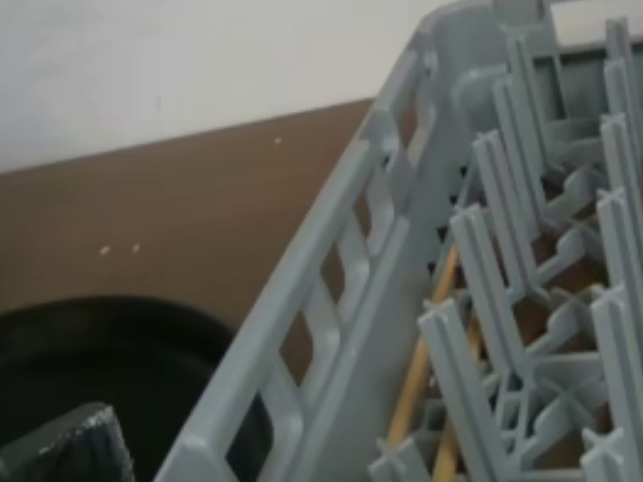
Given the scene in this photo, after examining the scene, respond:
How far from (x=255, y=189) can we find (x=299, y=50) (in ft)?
0.443

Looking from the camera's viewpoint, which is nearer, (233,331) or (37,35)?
(233,331)

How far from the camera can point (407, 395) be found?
0.333 meters

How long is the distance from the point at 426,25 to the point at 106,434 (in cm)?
38.3

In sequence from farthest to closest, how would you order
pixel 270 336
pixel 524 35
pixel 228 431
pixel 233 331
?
1. pixel 524 35
2. pixel 233 331
3. pixel 270 336
4. pixel 228 431

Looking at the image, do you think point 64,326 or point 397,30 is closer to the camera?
point 64,326

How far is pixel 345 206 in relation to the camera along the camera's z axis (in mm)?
319

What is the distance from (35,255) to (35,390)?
17.5cm

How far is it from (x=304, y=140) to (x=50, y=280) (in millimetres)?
199

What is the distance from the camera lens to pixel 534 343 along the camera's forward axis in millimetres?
331

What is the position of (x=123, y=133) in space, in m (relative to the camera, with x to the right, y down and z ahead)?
(-0.167, -0.096, 0.738)

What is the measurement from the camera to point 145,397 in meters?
0.423

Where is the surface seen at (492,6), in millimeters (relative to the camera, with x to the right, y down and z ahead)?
(101, -140, 457)

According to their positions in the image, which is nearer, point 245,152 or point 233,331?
point 233,331

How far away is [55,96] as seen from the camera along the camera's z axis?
0.732 m

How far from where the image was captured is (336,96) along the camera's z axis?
2.191ft

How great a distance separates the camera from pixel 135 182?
67.1 cm

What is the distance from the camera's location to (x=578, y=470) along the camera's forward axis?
27.3 centimetres

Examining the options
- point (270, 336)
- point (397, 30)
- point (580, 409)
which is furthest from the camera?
point (397, 30)

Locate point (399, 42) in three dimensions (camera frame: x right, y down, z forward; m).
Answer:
(0.062, -0.158, 0.626)

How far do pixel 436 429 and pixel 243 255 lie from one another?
0.225 m

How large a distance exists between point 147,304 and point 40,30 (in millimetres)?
339

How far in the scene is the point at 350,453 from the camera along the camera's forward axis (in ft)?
0.958
